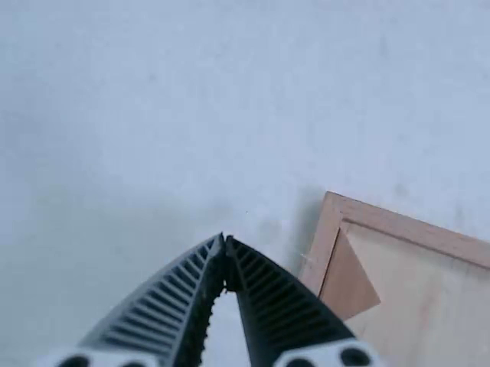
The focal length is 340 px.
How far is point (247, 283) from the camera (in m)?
0.104
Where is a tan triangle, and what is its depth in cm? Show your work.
Location: (347, 292)
Edge pixels: (322, 286), (361, 265)
Size in the image = √((361 - 322)² + (286 - 265)²) = 44 px
Actual size ≈ 2.0 cm
Distance from the camera = focal length · actual size / size in the image = 340 · 2.0 / 44 = 15.5 cm
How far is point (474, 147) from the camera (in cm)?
16.6
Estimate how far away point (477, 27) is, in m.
0.177
